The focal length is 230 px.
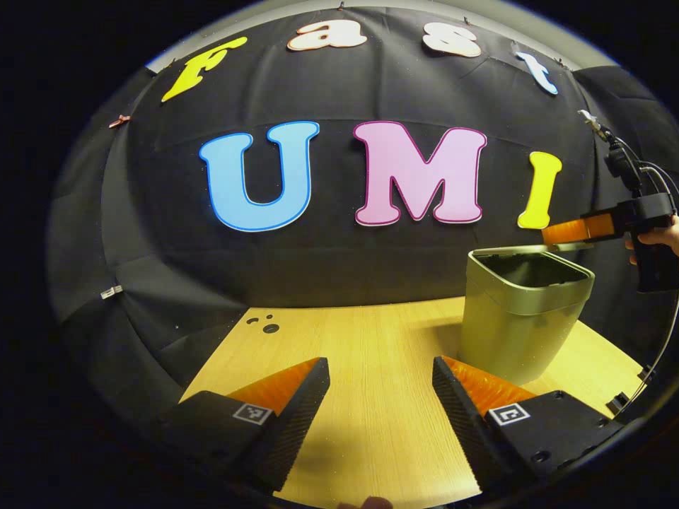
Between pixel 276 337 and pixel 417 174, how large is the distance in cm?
62.5

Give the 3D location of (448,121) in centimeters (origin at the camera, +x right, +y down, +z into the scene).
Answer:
(26.3, -40.1, 44.1)

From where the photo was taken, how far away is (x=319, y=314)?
2.290 ft

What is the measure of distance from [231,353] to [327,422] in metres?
0.350

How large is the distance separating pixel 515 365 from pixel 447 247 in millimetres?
413

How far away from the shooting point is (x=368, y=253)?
60.4 centimetres

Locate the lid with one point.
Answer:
(560, 247)

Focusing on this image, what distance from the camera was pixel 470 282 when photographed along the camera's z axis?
37.3 centimetres

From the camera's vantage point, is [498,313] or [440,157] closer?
[498,313]

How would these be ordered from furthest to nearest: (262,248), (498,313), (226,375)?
(262,248)
(226,375)
(498,313)

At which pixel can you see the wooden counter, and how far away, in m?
(362, 346), 0.523 m

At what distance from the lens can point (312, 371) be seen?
0.125 metres

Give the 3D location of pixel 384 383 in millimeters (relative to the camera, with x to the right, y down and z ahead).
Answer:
(81, 303, 390)

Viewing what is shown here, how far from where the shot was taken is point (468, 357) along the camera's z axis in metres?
0.365

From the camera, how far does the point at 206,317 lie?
0.685 meters

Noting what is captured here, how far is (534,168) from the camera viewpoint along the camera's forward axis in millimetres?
441

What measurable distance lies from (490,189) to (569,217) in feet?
1.375

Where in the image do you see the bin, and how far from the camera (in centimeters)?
[523, 314], 21.7 centimeters

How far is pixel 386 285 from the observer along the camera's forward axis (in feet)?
2.141

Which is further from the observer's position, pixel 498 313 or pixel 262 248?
pixel 262 248
